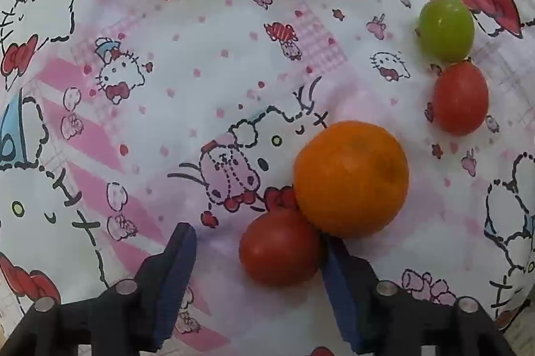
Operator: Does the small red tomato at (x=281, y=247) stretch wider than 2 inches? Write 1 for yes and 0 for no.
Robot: 0
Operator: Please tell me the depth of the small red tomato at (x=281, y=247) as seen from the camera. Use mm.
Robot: The camera is 100 millimetres from the small red tomato at (x=281, y=247).
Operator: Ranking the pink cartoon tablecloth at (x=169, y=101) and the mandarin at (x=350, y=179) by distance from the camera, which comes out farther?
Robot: My answer is the pink cartoon tablecloth.
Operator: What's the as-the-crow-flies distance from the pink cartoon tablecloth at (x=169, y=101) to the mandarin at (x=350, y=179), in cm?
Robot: ~8.5 centimetres
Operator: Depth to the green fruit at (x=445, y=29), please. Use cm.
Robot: 10.5 centimetres.
